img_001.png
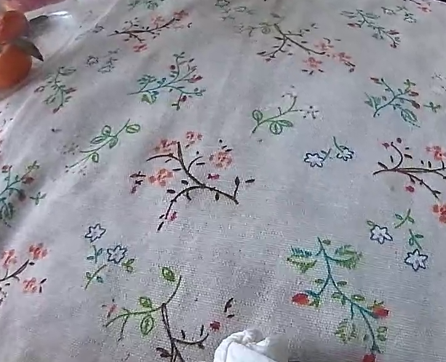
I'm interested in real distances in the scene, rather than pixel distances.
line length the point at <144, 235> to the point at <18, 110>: 14.6 cm
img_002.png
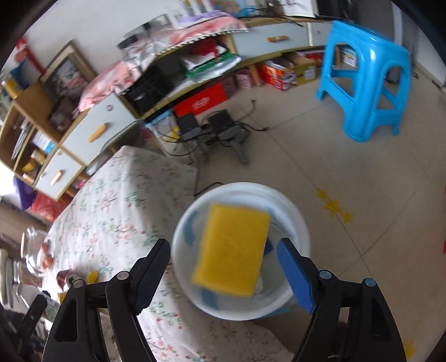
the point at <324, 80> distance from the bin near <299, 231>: 76.9 cm
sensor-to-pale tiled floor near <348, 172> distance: 49.5 cm
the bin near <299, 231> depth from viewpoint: 19.2 cm
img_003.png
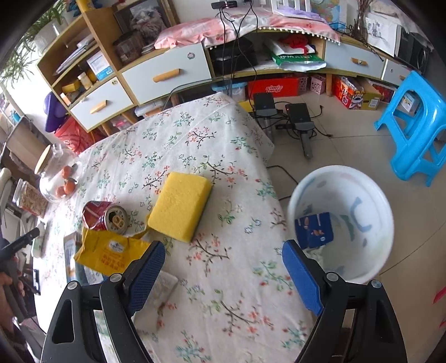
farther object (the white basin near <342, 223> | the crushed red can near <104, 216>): the white basin
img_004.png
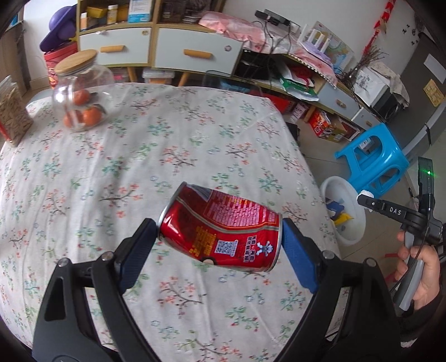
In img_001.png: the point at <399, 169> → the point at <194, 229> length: 9.6 cm
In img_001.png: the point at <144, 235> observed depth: 15.9 cm
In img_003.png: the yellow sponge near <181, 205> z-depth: 20.8 cm
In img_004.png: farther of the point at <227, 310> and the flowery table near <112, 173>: the flowery table near <112, 173>
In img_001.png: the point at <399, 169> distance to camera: 16.1 cm
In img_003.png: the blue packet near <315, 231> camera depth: 32.6 cm
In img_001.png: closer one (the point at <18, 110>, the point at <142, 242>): the point at <142, 242>
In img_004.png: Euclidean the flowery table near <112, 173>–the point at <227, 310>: 24.5 cm
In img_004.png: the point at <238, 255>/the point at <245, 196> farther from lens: the point at <245, 196>
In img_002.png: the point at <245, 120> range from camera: 73.1 cm
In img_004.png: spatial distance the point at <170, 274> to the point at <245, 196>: 15.7 cm
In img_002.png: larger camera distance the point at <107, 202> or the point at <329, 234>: the point at <329, 234>
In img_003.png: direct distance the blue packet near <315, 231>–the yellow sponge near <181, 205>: 28.2 cm
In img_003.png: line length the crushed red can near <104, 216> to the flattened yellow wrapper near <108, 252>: 5.3 cm
